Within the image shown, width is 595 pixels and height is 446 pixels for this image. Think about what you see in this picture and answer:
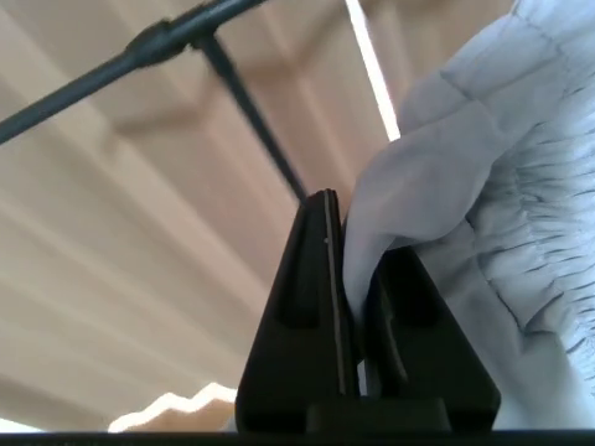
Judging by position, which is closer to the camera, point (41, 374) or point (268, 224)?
point (268, 224)

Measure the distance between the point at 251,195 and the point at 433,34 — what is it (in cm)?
42.2

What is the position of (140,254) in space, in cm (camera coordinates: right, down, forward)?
(-32.0, 6.4, 84.5)

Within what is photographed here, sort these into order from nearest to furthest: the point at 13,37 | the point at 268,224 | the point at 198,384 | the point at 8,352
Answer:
the point at 13,37
the point at 268,224
the point at 8,352
the point at 198,384

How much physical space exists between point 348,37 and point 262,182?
1.054 ft

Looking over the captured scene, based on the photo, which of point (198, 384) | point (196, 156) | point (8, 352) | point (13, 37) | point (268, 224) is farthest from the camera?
point (198, 384)

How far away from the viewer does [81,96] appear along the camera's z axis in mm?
434

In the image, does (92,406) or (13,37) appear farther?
(92,406)

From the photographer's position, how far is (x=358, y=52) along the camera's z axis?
57.9cm

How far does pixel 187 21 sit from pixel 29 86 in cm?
33.4

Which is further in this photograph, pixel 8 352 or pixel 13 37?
pixel 8 352

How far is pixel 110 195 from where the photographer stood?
73.7 cm

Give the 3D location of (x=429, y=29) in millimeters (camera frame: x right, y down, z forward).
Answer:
(198, -292, 605)

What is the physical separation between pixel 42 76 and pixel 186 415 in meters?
1.25

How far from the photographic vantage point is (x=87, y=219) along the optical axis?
0.75 m

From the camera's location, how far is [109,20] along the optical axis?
52.7 cm

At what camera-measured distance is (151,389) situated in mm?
1350

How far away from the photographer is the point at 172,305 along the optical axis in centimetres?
98.4

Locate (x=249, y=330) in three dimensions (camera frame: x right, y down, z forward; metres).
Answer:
(-0.134, 0.300, 1.149)

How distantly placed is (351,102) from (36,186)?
0.53 meters

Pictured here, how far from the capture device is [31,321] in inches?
38.00

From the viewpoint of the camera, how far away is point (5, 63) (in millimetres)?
550

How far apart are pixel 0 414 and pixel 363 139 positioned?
4.419 ft
